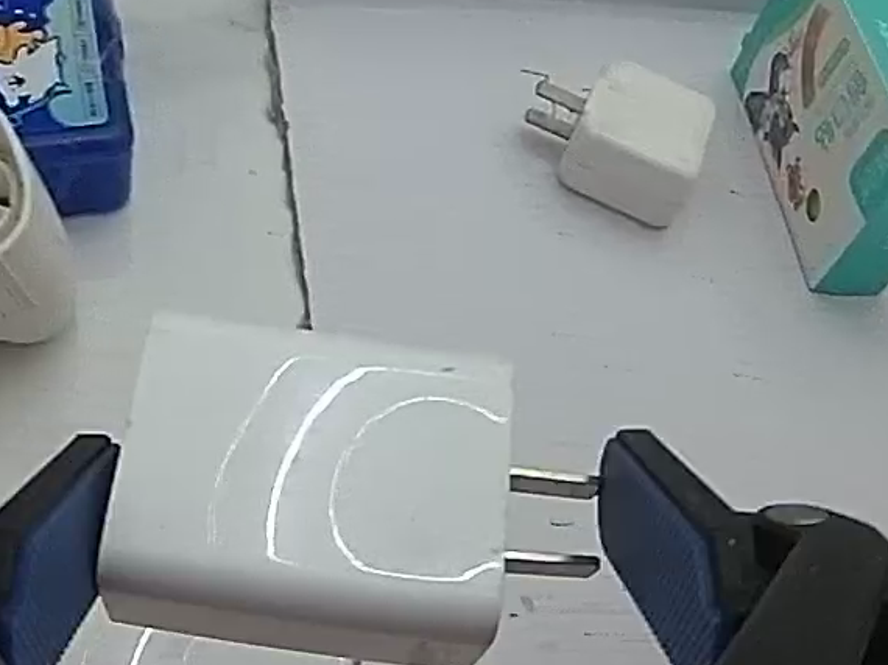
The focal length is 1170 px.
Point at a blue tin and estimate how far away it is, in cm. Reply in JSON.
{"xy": [25, 66], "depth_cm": 31.3}
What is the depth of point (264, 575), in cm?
12.7
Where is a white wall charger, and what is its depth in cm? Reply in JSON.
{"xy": [318, 510], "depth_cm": 13.2}
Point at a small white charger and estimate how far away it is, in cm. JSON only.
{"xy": [630, 144], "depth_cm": 33.6}
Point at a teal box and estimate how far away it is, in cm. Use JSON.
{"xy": [856, 120], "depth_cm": 32.5}
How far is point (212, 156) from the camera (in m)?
0.344
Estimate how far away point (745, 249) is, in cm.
35.4
